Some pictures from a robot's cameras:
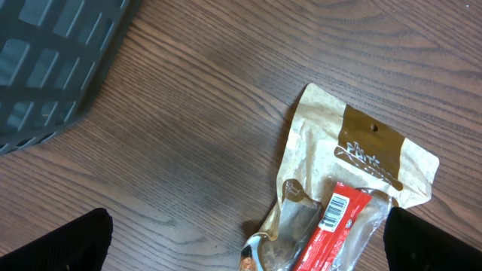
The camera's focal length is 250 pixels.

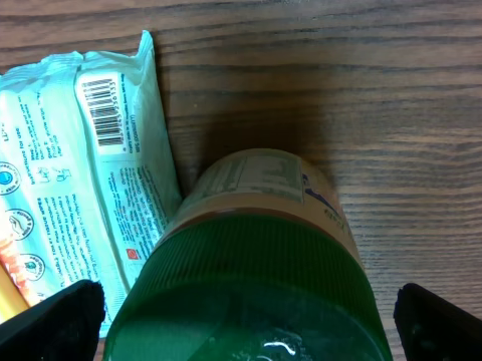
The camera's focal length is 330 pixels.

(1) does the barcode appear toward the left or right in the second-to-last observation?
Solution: right
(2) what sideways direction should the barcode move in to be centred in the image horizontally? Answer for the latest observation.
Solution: right
